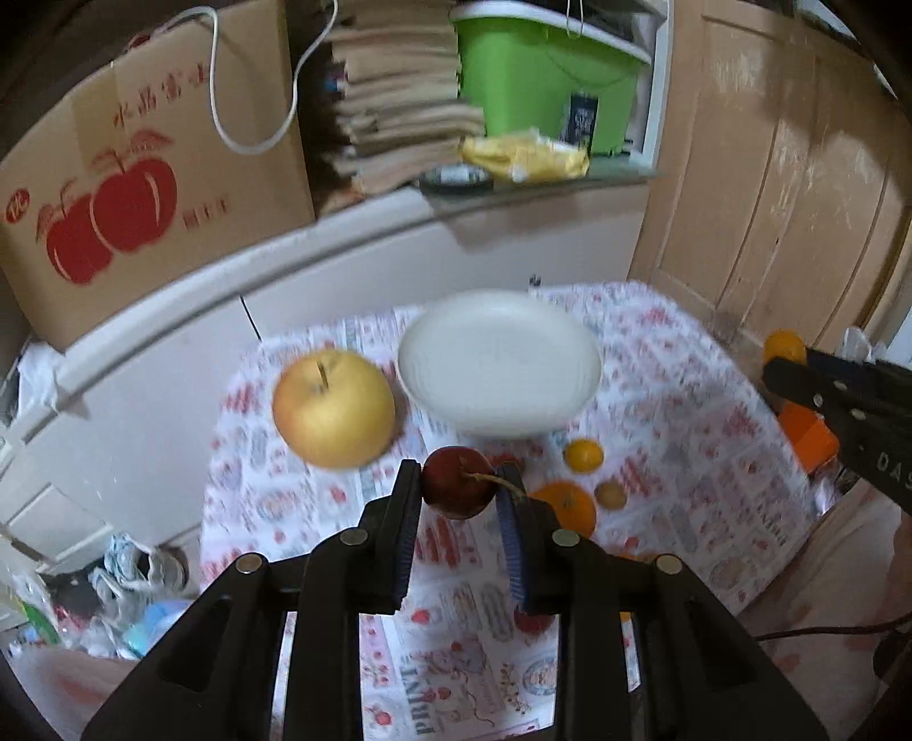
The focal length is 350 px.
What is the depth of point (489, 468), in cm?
11.7
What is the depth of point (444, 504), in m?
0.11
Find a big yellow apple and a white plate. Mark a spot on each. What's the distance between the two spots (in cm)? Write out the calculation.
Big yellow apple: pixel (334, 407), depth ≈ 21.9 cm
White plate: pixel (495, 363), depth ≈ 34.0 cm
Gap in the image plane ≈ 12.3 cm
Depth gap = 34.0 - 21.9 = 12.1 cm
Total distance = sqrt(gap in the image plane^2 + depth gap^2) = sqrt(12.3^2 + 12.1^2) = 17.3 cm
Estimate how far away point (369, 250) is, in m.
0.39
